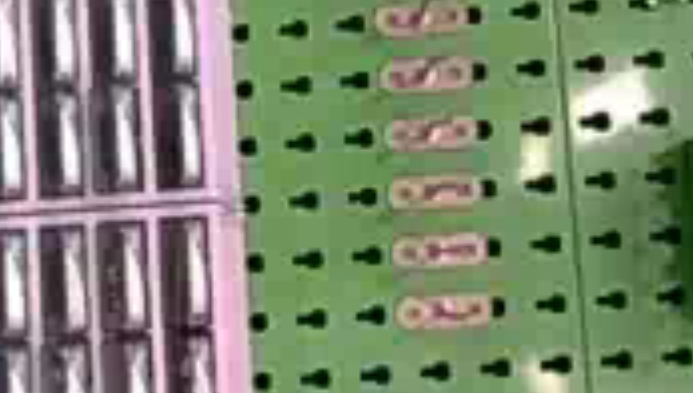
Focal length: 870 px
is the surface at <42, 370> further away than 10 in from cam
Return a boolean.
True
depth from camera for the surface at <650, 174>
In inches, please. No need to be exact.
Maybe 29 in.
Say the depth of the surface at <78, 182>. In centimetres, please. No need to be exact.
Its depth is about 58 cm.
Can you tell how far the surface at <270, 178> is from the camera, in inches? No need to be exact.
Somewhere near 29 in.
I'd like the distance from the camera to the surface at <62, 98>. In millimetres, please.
Looks like 587 mm.
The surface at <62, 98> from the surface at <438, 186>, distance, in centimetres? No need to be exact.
Estimated: 32 cm.
